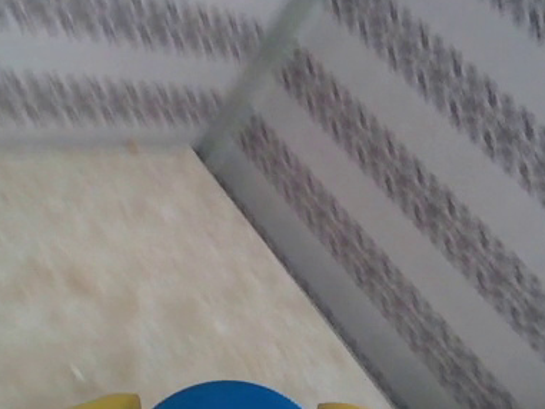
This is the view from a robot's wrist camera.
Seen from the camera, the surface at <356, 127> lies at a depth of 84.0 centimeters.
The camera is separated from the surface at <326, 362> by 75.3 centimeters.
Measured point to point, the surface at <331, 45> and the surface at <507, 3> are 24.5 centimeters apart.
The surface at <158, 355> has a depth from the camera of 60.0 centimeters.
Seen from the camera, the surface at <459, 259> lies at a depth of 76.8 centimeters.
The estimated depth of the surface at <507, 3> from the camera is 70.6 centimeters.
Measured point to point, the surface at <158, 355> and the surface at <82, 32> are 39.2 centimeters apart.
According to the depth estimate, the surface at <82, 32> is 66.6 centimeters from the camera.
